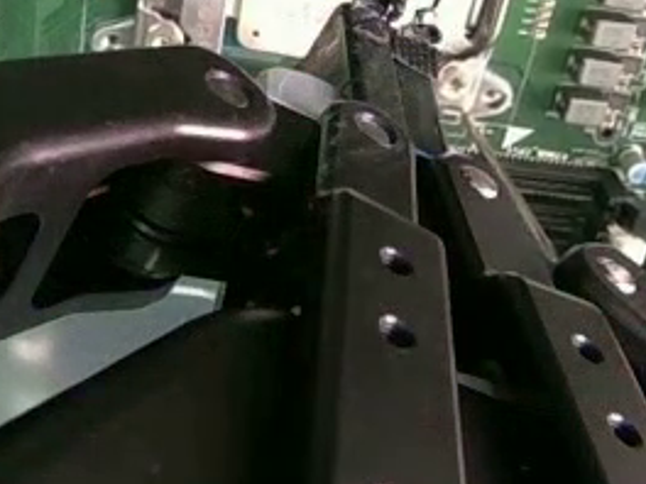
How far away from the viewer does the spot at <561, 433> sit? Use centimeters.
8.6cm

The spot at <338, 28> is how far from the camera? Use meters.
0.155m

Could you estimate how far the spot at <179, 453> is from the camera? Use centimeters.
7.4cm

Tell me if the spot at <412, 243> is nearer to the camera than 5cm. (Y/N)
N

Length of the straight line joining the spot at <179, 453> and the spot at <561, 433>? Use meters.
0.034m

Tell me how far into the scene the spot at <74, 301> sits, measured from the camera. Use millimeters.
104mm

